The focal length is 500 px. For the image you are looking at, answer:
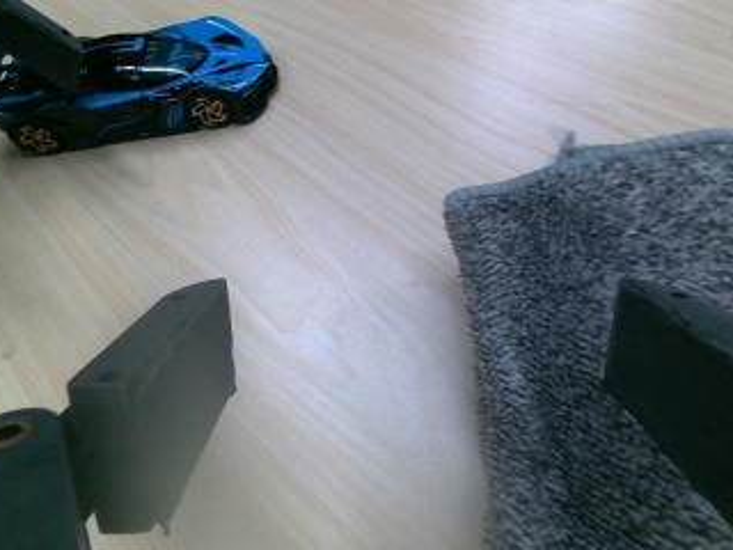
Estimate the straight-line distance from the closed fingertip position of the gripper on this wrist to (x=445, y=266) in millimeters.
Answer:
87

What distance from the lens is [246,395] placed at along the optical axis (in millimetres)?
177

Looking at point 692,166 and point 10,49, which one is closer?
point 692,166

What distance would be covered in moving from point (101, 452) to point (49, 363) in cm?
15.8

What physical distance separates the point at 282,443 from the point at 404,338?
0.182 feet

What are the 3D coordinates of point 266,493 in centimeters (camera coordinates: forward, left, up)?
(15.8, 3.1, -6.9)

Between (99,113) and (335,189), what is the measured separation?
126mm

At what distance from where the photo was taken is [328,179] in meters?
0.230

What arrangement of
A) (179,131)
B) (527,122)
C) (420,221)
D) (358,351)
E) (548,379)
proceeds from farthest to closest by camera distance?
(179,131), (527,122), (420,221), (358,351), (548,379)

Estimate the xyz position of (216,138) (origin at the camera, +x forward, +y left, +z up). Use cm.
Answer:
(25.5, 7.6, 7.0)

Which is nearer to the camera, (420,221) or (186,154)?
(420,221)

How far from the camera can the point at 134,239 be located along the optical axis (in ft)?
0.735

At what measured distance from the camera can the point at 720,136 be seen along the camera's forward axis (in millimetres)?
139

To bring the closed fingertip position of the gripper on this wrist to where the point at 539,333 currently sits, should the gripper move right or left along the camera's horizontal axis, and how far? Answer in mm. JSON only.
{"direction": "right", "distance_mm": 38}

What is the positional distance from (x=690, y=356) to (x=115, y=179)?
0.252 m

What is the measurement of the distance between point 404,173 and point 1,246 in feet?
0.620

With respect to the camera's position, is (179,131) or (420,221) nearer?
(420,221)

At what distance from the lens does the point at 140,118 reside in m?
0.252

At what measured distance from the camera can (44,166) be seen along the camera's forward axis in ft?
0.856

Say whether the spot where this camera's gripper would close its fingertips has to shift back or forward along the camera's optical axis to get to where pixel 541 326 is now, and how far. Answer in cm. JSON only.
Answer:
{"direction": "forward", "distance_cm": 3.0}

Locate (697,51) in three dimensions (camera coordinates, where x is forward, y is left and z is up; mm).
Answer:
(249, -170, 114)

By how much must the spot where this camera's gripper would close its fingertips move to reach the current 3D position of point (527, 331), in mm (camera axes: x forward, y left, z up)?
(31, -36, -10)

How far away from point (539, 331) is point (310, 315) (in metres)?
0.087

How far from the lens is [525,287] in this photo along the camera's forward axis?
0.502ft

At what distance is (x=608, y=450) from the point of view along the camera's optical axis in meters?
0.116

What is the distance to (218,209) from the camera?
8.96 inches

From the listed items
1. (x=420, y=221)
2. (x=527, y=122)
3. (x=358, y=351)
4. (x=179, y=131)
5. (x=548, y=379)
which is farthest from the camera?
(x=179, y=131)
